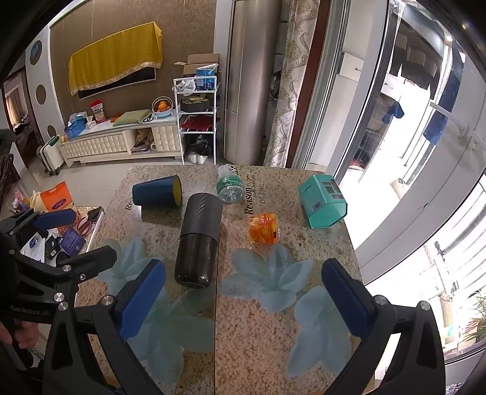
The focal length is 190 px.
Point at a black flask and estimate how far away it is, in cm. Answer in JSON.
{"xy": [199, 240], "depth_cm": 31.5}
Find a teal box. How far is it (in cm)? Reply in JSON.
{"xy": [323, 200], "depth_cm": 36.8}
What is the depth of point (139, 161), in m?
1.72
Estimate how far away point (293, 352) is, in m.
0.25
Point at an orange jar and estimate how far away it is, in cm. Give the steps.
Position in the image: (264, 228)
Endpoints: (261, 214), (265, 244)
Size in the image = √((265 - 261)² + (244 - 214)²) = 30 px
Actual size ≈ 6.1 cm
Distance = focal length · actual size / size in the image = 190 · 6.1 / 30 = 38.6 cm
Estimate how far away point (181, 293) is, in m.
0.32
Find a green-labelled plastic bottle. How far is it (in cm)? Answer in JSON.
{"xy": [230, 183], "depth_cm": 42.1}
